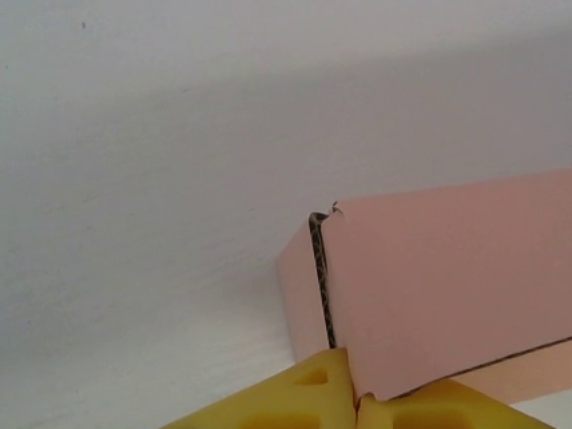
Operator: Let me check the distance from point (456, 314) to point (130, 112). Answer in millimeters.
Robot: Around 153 mm
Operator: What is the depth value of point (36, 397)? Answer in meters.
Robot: Around 0.18 m
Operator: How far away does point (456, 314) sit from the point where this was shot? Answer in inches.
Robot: Around 3 in
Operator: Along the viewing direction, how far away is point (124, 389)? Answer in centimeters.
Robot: Around 18 cm
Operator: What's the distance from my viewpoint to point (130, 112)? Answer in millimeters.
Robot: Around 199 mm
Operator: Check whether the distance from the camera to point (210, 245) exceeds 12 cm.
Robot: Yes
